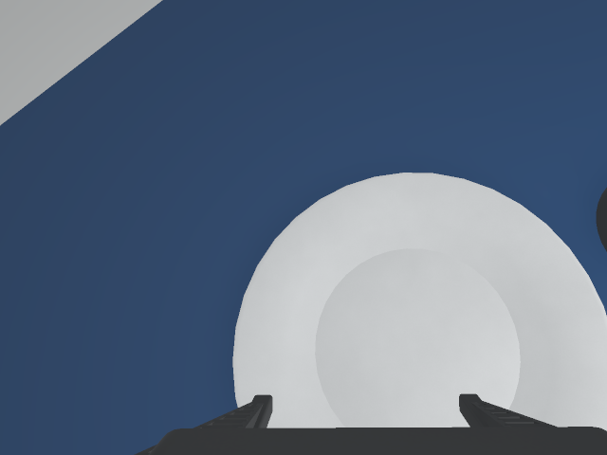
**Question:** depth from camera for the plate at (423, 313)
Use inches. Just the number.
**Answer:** 10.3

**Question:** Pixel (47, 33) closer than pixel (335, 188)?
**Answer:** no

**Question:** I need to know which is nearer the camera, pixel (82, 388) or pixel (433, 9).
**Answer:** pixel (82, 388)

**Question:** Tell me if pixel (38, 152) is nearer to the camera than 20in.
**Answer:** yes

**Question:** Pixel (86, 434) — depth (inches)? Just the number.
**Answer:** 10.7

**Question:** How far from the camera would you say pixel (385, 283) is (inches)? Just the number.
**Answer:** 10.6

